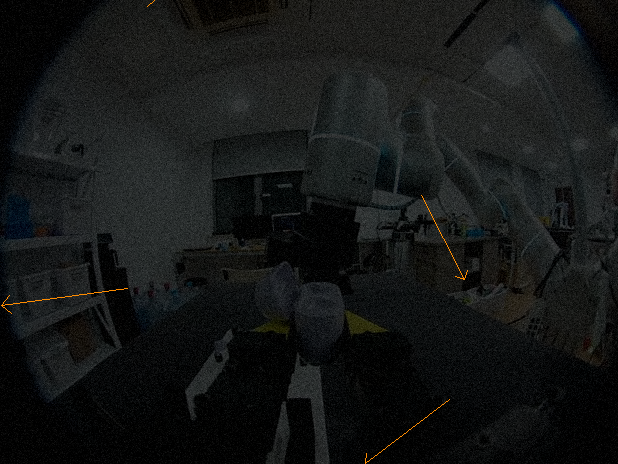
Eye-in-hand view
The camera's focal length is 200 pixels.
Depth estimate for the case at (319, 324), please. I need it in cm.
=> 8
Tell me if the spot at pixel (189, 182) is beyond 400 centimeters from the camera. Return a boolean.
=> False
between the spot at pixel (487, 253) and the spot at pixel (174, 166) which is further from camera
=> spot at pixel (174, 166)
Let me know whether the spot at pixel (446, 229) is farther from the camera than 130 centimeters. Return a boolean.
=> True
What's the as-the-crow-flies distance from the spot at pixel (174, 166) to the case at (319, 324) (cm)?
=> 308
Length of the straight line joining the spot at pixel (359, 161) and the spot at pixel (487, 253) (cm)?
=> 217
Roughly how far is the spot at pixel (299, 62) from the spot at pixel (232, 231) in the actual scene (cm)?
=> 239
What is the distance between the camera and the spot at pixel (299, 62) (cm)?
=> 140
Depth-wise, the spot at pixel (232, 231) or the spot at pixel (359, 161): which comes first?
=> spot at pixel (359, 161)
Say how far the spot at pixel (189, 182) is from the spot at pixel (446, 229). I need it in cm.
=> 372
